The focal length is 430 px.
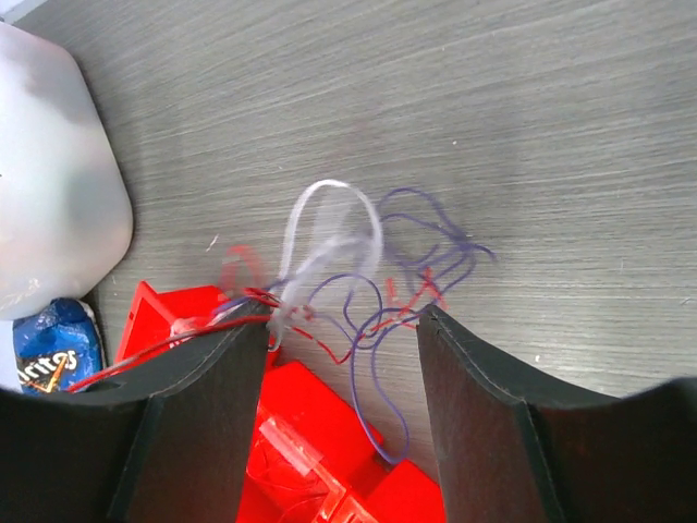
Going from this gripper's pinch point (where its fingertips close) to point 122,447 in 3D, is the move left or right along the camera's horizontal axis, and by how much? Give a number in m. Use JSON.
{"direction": "left", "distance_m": 0.027}

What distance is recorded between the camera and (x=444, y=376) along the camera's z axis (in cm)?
10.8

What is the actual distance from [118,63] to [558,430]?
57.6 cm

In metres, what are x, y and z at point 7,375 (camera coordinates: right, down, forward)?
(-0.557, 0.185, 0.684)

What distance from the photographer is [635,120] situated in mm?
237

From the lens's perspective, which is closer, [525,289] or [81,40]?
[525,289]

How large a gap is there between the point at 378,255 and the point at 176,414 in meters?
0.263

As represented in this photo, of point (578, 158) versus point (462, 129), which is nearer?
point (578, 158)

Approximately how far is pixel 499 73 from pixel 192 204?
1.022ft

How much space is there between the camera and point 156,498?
0.228 feet

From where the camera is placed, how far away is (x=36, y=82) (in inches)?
17.31

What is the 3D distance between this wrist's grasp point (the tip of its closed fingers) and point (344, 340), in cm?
20.7

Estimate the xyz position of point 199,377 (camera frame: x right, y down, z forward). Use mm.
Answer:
(-29, 23, 83)

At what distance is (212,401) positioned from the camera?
9.0 cm

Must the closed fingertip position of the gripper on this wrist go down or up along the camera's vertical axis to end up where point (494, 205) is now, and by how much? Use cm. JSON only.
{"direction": "up", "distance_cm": 5.5}

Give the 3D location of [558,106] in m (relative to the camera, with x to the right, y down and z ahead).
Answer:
(0.126, -0.094, 0.256)

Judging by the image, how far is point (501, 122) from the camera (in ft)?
0.899

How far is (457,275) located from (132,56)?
1.416 feet

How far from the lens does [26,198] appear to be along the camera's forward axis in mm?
377

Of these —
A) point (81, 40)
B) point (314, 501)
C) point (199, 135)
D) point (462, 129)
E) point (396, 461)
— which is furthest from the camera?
point (81, 40)

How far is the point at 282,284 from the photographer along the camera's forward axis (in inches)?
15.01

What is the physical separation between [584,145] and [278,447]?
0.271 metres

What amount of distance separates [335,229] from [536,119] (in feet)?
0.540

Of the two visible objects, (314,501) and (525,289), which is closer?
(525,289)

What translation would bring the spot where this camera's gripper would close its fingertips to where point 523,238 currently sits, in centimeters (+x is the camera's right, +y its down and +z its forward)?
(11.4, -3.3, 12.4)

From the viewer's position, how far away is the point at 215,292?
0.411 meters

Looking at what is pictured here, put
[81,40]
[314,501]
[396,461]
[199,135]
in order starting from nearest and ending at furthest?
[396,461] → [314,501] → [199,135] → [81,40]
